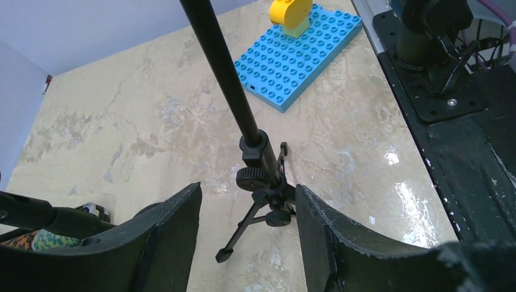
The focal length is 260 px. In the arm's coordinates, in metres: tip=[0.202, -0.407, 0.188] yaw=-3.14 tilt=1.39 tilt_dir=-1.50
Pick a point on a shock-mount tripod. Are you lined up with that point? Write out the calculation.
Shock-mount tripod: at (260, 177)
Where the gripper would land if lowered vertically: (306, 245)
Error right in the picture ≈ 0.003 m
Error up in the picture ≈ 0.013 m
Picture right, in the arm's axes = (cos(yaw), sin(yaw)) = (cos(-3.14), sin(-3.14)) = (-1.000, -0.002)
Picture up, in the arm's axes = (-sin(yaw), cos(yaw)) = (0.002, -1.000)
Move = error right × picture right + error up × picture up = 0.003 × (-1.000, -0.002) + 0.013 × (0.002, -1.000) = (-0.003, -0.013) m
New position = tip + move = (0.202, -0.407) + (-0.003, -0.013) = (0.199, -0.420) m
Length of the move = √((-0.003)² + (-0.013)²) = 0.013 m
Lined up (within 0.02 m)? 0.013 < 0.02, so yes
